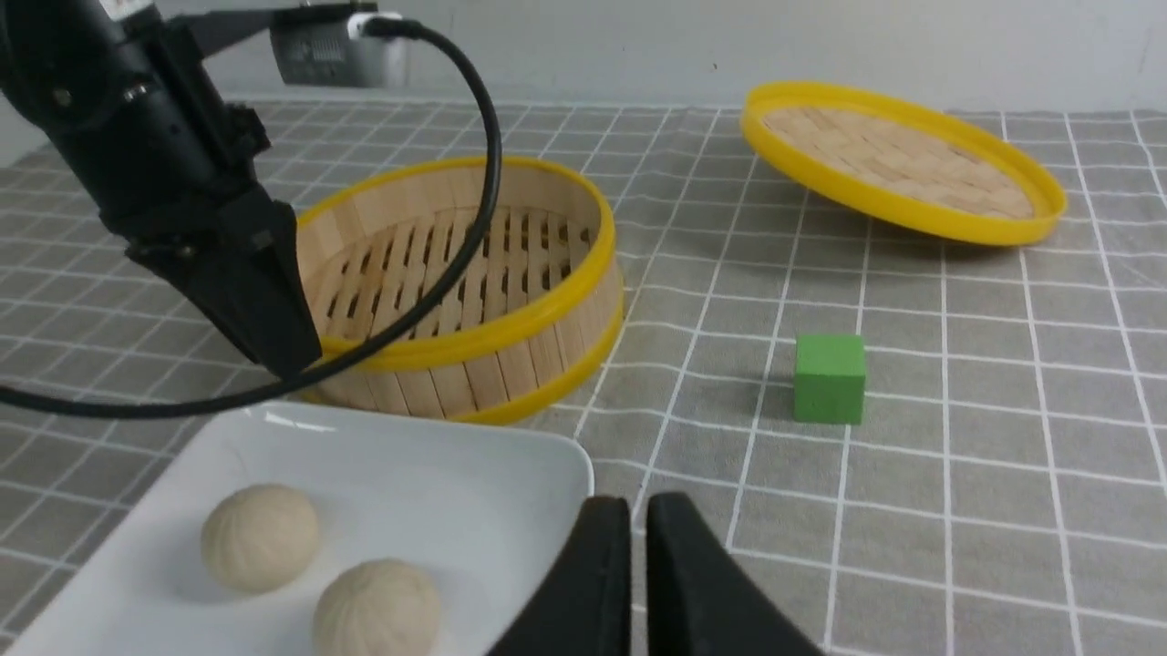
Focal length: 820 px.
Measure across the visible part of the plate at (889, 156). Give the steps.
Physical span ≈ 21.7 cm
Edges: (743, 113), (1061, 213)
Span in pixels = √((1061 - 743)² + (213 - 113)²) = 333 px
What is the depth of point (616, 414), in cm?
47.6
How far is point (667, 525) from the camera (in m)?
0.103
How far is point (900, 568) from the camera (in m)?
0.378
